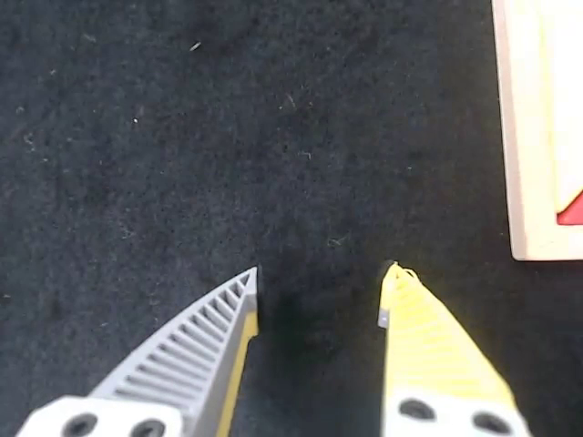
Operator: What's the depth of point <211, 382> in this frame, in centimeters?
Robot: 8.1 centimeters.
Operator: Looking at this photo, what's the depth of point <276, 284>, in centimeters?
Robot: 13.2 centimeters.
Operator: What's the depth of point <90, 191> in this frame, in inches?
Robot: 5.5 inches.
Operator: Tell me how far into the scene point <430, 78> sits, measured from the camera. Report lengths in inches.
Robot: 5.3 inches.
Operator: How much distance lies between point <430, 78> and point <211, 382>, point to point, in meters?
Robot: 0.111 meters.
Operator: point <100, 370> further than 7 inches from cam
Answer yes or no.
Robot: No.
